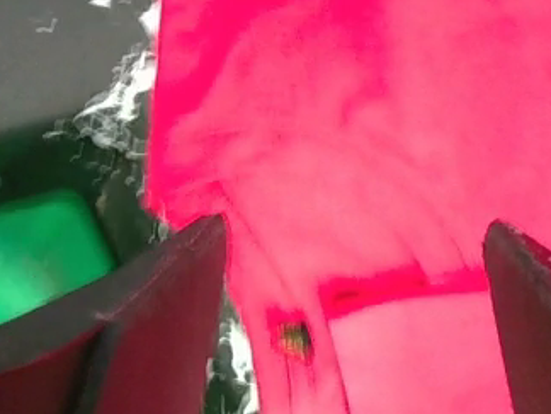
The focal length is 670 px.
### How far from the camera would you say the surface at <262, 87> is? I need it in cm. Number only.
22.2

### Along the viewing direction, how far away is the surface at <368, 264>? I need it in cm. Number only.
25.6

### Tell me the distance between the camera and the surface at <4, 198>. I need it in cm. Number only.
26.2

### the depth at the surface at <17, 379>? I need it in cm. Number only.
6.5

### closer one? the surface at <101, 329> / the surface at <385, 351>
surface at <101, 329>

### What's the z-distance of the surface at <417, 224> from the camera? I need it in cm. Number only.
24.4

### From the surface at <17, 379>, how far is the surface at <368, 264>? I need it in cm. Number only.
19.9

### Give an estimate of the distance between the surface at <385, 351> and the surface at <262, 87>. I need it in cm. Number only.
11.9

